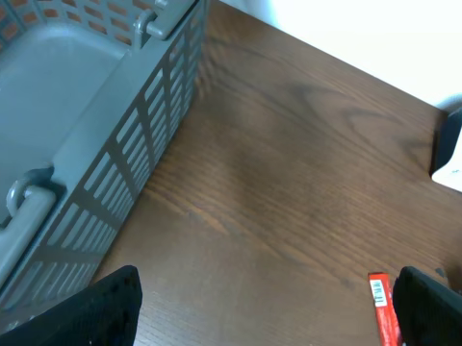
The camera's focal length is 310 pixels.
Where does the red stick packet located at (x=379, y=278) sit laterally compared with the fingertips? Give it in mm. Number only. Use signs: + is right.

159

For the grey basket located at (x=86, y=87), what's the left/right correction for the gripper? Give it in mm. Number only. Use signs: + is right.

-241

What is the remaining forward travel for the fingers to reach the grey basket located at (x=86, y=87)? Give it in mm. Number only.

355

Determine if the end effector, advanced 160mm along its pointing direction, would still be short of the red stick packet located at (x=379, y=278). Write 1 for yes and 0 for no.

1

